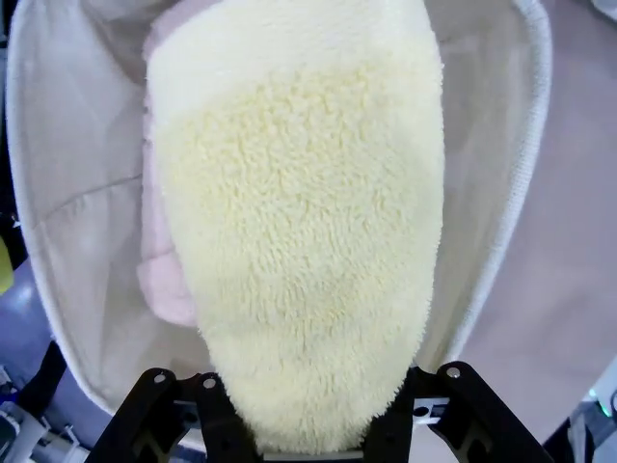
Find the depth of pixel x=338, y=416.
8.8 centimetres, roughly.
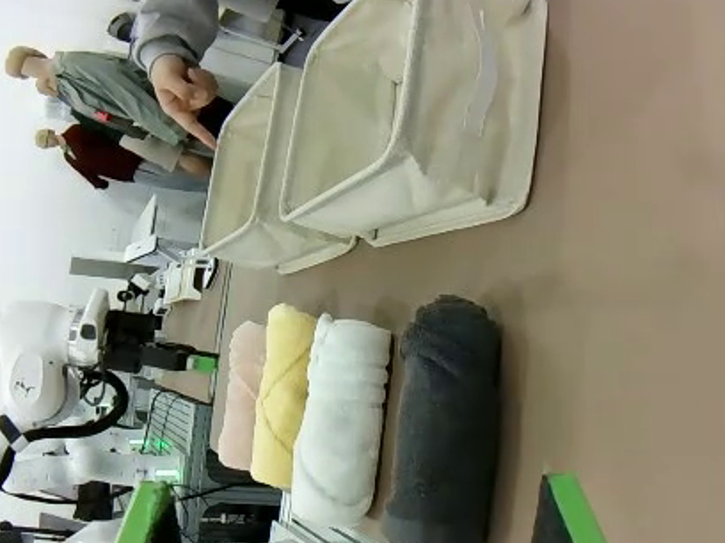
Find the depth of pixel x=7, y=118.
476.4 centimetres, roughly.
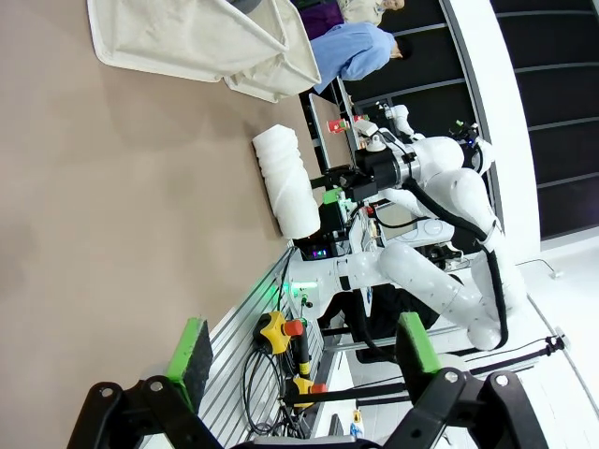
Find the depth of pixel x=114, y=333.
24.6 centimetres, roughly.
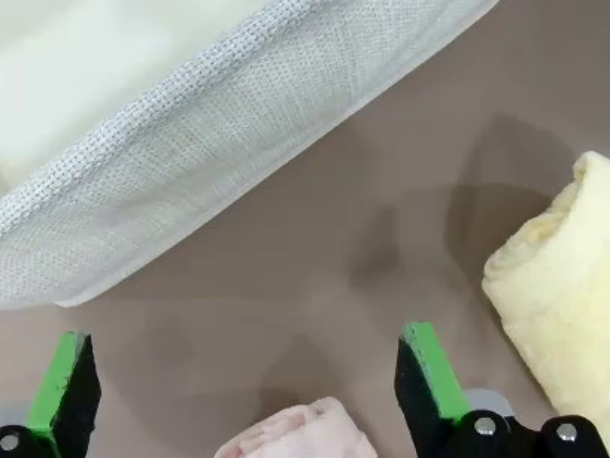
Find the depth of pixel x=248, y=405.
23.9 centimetres, roughly.
